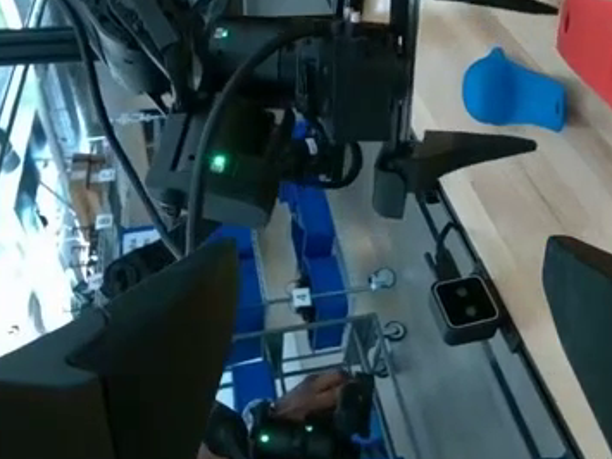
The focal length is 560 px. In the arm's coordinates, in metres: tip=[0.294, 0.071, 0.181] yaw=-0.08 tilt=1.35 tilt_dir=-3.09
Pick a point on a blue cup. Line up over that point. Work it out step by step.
Blue cup: at (514, 97)
Spot straight below the gripper: right of the picture
Gap right in the picture ≈ -0.253 m
Gap up in the picture ≈ -0.077 m
Picture right, in the arm's axes = (cos(yaw), sin(yaw)) = (cos(-0.08), sin(-0.08)) = (0.997, -0.080)
Picture up, in the arm's axes = (-sin(yaw), cos(yaw)) = (0.080, 0.997)
Move = gap right · picture right + gap up · picture up = -0.253 · (0.997, -0.080) + (-0.077) · (0.080, 0.997) = (-0.258, -0.057) m
Target = tip + move = (0.294, 0.071) + (-0.258, -0.057) = (0.036, 0.014) m
Distance to move = √((-0.258)² + (-0.057)²) = 0.264 m
Lined up already (within 0.02 m)? 0.264 ≥ 0.02, so no
